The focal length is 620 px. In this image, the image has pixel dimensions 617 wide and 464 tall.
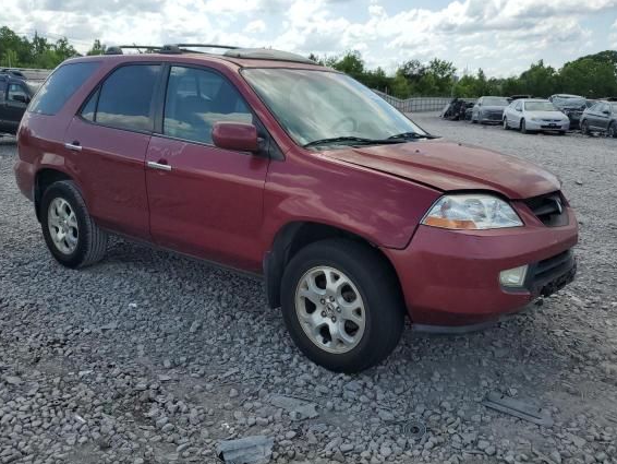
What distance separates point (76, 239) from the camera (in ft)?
17.5

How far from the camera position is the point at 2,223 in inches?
290

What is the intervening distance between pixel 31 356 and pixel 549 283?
10.4 feet

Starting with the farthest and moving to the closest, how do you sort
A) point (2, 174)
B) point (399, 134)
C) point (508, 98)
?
1. point (508, 98)
2. point (2, 174)
3. point (399, 134)

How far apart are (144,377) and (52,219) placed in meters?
2.44

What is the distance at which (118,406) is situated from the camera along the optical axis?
11.0 feet

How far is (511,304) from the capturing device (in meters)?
3.35

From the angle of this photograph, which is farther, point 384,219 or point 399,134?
point 399,134

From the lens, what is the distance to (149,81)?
4686mm

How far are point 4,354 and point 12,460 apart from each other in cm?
120

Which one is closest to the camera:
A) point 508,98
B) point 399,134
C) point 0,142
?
point 399,134

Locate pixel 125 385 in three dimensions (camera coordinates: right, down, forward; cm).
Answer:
(-104, 87, 355)

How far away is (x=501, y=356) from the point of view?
3.97 meters

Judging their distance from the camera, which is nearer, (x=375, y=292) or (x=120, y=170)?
(x=375, y=292)

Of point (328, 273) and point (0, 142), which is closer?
point (328, 273)

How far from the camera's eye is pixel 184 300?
4815 mm

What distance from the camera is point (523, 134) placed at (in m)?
23.7

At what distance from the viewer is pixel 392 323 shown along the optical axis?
3.40 metres

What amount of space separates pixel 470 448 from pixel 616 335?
186 cm

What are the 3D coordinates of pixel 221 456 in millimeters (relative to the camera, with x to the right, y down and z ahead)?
(-405, 1050, 2920)

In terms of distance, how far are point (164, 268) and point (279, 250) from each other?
6.68ft

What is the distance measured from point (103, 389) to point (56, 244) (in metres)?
2.42

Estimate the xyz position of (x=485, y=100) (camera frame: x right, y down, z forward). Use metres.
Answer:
(8.71, -6.43, 30.51)
